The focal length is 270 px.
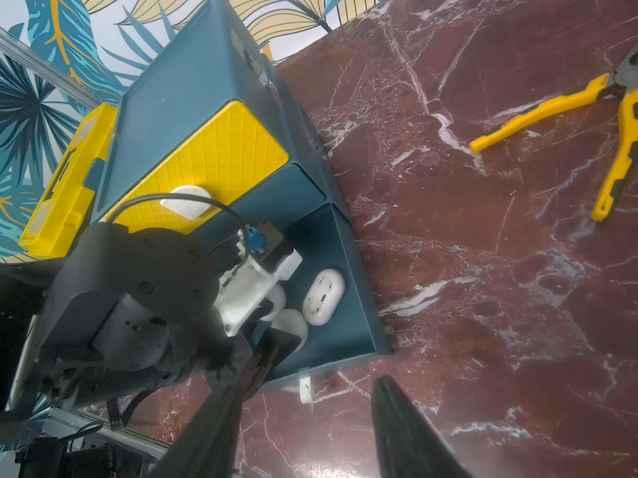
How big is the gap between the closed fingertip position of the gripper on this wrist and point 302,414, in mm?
261

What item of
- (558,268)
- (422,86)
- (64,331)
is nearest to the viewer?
(64,331)

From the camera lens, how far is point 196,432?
67 millimetres

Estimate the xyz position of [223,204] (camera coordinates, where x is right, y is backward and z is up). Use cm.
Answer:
(-8.8, -24.0, 2.9)

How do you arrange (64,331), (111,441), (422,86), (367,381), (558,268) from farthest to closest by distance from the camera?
(111,441) → (422,86) → (367,381) → (558,268) → (64,331)

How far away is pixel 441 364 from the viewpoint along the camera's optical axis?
0.269m

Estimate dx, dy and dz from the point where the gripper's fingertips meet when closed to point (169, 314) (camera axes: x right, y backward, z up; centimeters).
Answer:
(-7.1, -3.7, 1.4)

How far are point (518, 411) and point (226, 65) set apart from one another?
35.8 cm

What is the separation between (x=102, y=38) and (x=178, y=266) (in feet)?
2.544

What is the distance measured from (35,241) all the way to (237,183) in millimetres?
534

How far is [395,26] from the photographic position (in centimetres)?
46.4

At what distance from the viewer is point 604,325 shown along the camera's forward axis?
0.746 ft

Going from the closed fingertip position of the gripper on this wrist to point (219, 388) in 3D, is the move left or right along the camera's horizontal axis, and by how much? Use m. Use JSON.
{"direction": "left", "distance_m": 0.027}

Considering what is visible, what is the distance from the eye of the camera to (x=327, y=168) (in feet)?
1.274

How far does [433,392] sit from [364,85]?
421mm

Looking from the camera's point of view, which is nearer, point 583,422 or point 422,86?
point 583,422

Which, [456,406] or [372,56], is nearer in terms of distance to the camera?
[456,406]

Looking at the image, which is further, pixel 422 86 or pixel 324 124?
pixel 324 124

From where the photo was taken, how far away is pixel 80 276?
0.383 ft

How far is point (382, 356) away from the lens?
29.5cm

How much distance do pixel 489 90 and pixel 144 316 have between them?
1.377ft

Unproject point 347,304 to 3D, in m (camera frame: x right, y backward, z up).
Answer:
(0.033, -0.331, -0.075)

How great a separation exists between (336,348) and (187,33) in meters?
0.381

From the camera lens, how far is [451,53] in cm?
38.9

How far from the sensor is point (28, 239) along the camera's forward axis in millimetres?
519

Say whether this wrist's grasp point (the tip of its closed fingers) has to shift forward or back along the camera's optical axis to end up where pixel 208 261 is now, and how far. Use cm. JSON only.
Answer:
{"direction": "forward", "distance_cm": 7.2}

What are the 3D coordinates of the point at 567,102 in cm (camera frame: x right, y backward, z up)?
(24.9, -28.3, 12.8)
